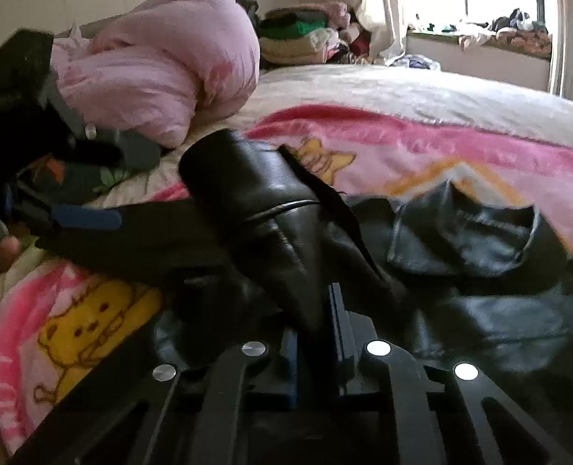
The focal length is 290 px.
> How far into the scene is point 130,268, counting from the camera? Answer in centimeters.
30.1 cm
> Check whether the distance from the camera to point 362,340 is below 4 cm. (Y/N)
N
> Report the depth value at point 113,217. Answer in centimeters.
19.9 cm
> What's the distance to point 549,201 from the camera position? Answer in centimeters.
28.4 cm
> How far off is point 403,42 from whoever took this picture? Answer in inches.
79.0 in
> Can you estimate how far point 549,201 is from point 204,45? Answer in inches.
31.6 in
